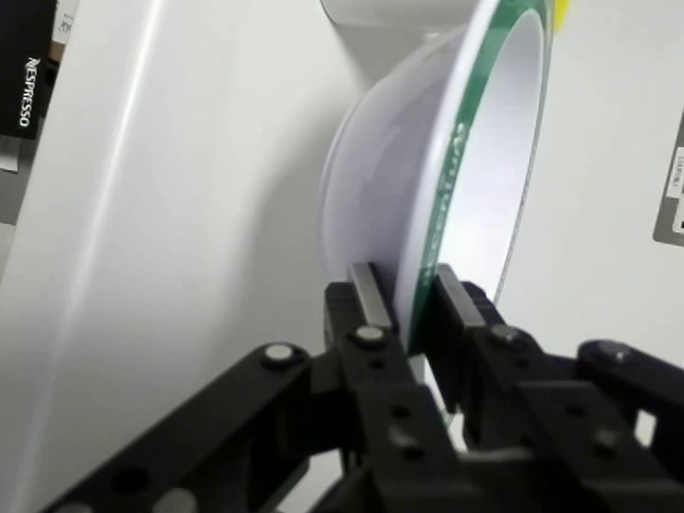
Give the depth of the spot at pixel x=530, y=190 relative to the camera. That's 71.6 centimetres.
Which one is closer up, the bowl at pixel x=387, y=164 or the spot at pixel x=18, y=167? That's the bowl at pixel x=387, y=164.
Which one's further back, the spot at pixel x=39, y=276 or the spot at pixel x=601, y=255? That would be the spot at pixel x=601, y=255.
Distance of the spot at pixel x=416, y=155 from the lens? I'd estimate 16.2 centimetres.
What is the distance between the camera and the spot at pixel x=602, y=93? About 69.8 centimetres from the camera.
